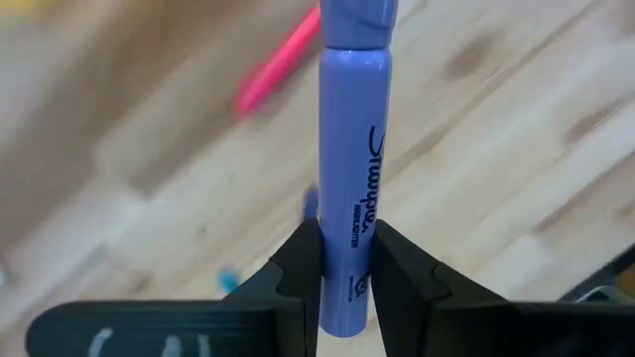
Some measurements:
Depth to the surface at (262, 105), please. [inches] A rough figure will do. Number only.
8

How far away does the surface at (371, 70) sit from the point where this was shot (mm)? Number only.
70

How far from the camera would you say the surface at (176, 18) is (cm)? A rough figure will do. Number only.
17

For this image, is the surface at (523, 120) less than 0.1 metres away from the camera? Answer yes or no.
no

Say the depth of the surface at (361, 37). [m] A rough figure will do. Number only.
0.07

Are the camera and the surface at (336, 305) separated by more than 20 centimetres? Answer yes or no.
no

